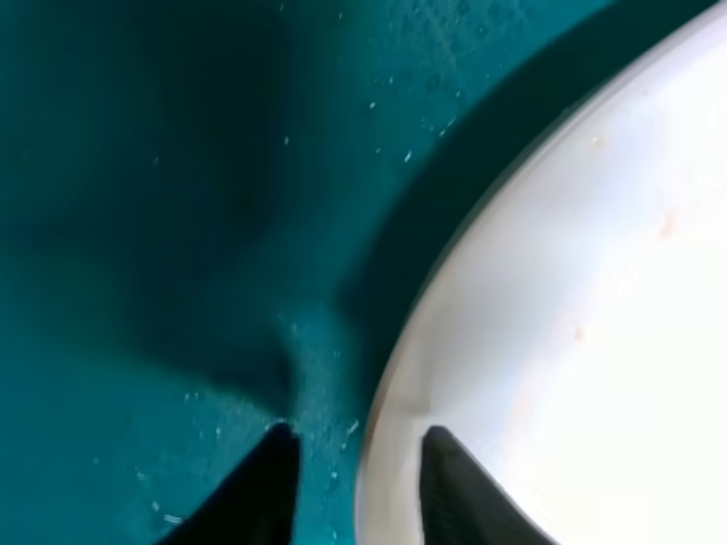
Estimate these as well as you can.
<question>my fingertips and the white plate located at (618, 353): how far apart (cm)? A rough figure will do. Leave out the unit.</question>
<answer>6</answer>
